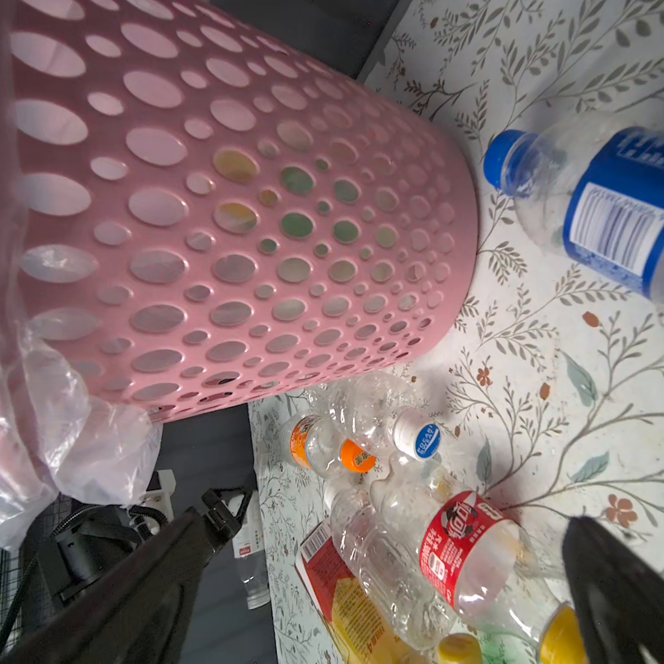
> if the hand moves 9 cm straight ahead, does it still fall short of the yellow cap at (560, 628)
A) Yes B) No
B
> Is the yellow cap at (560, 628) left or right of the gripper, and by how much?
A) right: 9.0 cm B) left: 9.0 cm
A
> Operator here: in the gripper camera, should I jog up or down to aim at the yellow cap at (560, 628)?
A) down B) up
A
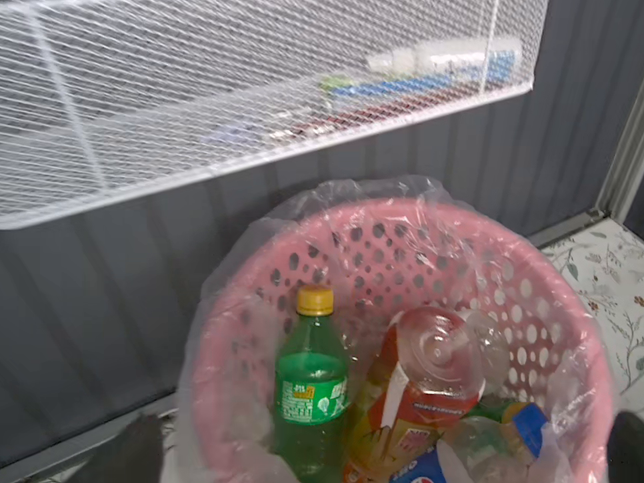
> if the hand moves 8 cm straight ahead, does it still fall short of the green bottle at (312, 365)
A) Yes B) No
A
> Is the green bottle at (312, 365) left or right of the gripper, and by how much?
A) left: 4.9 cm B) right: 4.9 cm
A
